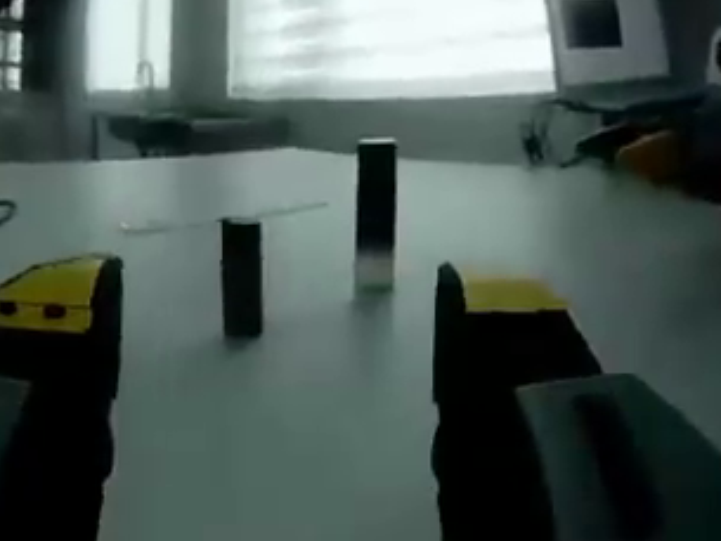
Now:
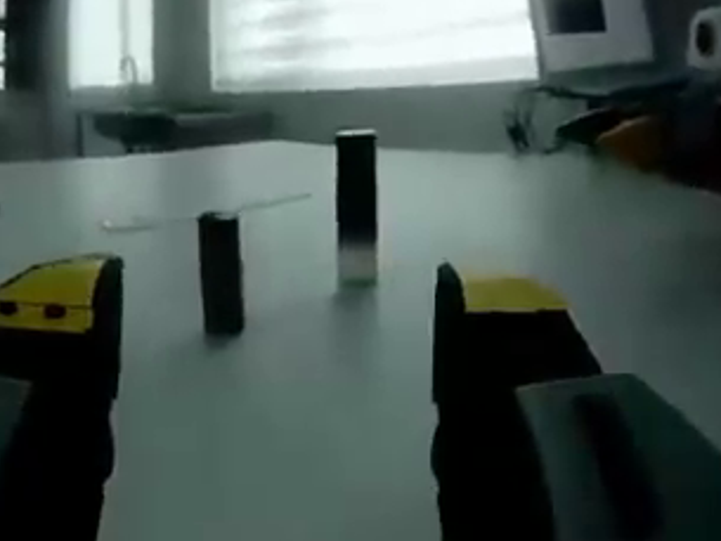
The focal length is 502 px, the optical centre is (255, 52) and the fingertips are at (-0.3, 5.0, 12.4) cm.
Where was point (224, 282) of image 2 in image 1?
[246, 286]
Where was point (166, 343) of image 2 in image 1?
[179, 345]
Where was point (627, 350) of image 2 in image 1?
[633, 356]
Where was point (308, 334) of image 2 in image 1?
[325, 339]
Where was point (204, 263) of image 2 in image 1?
[225, 267]
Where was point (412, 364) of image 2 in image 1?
[426, 370]
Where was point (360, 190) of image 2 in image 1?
[379, 198]
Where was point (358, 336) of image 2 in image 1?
[373, 342]
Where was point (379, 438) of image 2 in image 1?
[389, 443]
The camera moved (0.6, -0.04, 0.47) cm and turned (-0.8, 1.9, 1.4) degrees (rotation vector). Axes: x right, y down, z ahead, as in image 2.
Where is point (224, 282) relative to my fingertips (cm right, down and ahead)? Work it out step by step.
Same point in image 1: (246, 286)
Lens distortion: large, but it has little effect on this depth
Without the rotation = (246, 286) rotated by (0.8, -1.9, -1.4) degrees = (235, 278)
Disparity in x = 235 - 224 = 11 px
Pixels from centre = 235 - 255 = -20 px
Depth = (focal length * move right - pixels from centre * move ahead) / disparity = (502 * 0.6 - (-20) * 0.47) / 11 = (301.2 - (-9.4)) / 11 = 310.6 / 11 = 28.2 cm
Right of the camera: about -1.9 cm
Down from the camera: about 14.0 cm
Offset = (right, down, depth) - fingertips = (-1.9, 14.0, 28.2) - (-0.3, 5.0, 12.4) = (-1.6, 9.0, 15.8) cm
If I closed now, would that point be between the fingertips? no
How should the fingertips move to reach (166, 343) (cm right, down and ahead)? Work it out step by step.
Same point in image 1: (179, 345)
Lens distortion: too large to triangulate
Depth by eye: about 28.4 cm
Right of the camera: about -5.8 cm
Down from the camera: about 19.0 cm
Offset = (right, down, depth) - fingertips = (-5.8, 19.0, 28.4) - (-0.3, 5.0, 12.4) = (-5.5, 14.0, 16.0) cm
If I closed now, would that point be between the fingertips? no
